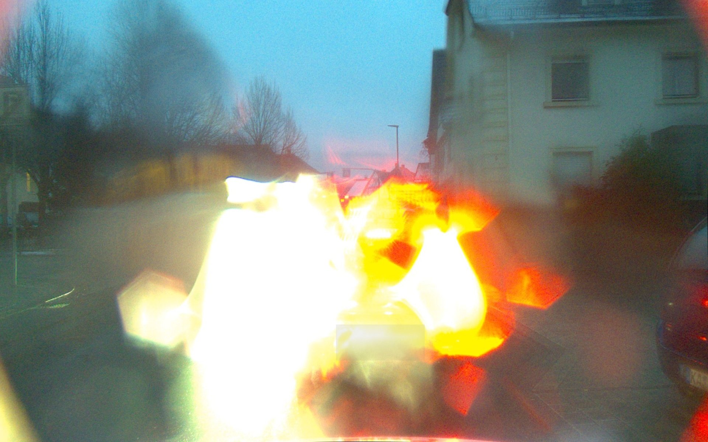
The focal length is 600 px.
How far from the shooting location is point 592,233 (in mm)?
15678

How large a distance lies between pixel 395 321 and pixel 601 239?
38.3 feet

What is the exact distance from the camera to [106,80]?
82.3 feet

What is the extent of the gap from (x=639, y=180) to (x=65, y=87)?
13470mm

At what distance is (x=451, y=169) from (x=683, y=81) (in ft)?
38.8

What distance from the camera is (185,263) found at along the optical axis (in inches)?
730

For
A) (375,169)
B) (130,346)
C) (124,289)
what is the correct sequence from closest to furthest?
(130,346) → (124,289) → (375,169)

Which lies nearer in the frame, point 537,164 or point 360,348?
point 360,348

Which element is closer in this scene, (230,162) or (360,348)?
(360,348)

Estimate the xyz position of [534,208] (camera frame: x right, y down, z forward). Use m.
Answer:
(5.00, -0.25, 17.02)

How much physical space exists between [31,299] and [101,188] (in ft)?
80.7

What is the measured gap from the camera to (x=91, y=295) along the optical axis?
11847 millimetres

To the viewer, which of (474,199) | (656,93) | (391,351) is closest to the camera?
(391,351)

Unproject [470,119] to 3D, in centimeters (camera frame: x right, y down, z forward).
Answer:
(363, -306, 1952)

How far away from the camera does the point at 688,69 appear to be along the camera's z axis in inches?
676

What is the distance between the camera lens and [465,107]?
69.5 feet

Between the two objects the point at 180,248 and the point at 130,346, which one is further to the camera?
the point at 180,248

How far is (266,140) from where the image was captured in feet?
149

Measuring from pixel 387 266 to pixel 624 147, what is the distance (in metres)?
14.1

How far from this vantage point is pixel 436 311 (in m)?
5.16

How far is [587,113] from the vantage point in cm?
1697

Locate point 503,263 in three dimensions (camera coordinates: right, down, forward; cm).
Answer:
(364, 111, 1505)

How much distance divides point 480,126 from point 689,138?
5.82 meters
